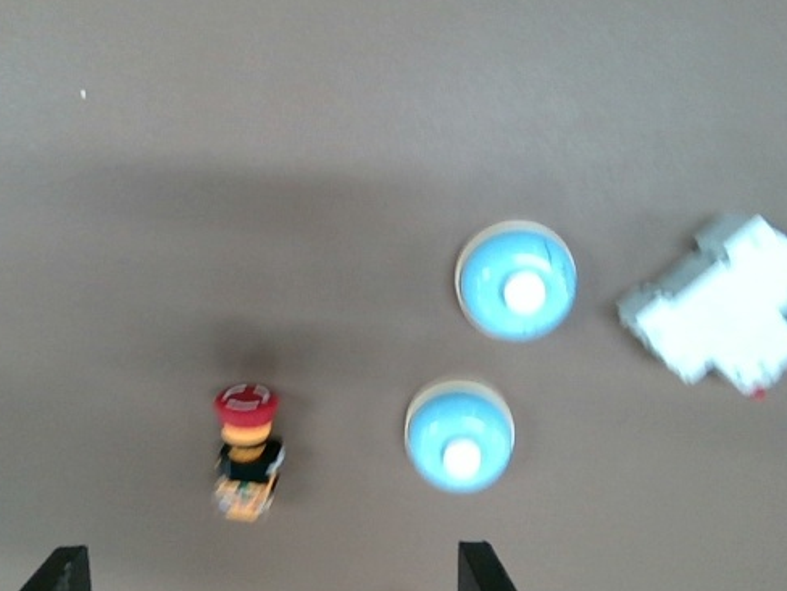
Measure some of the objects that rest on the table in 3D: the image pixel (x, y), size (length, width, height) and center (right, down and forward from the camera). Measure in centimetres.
1. blue plastic object: [516, 281]; [5.9, 5.8, 3.9]; [6.3, -0.8, 34.4] cm
2. blue plastic object: [458, 435]; [5.8, 5.8, 4.1]; [3.6, 7.9, 36.2] cm
3. toy figurine: [249, 461]; [8.4, 3.8, 3.3]; [-8.7, 9.6, 37.4] cm

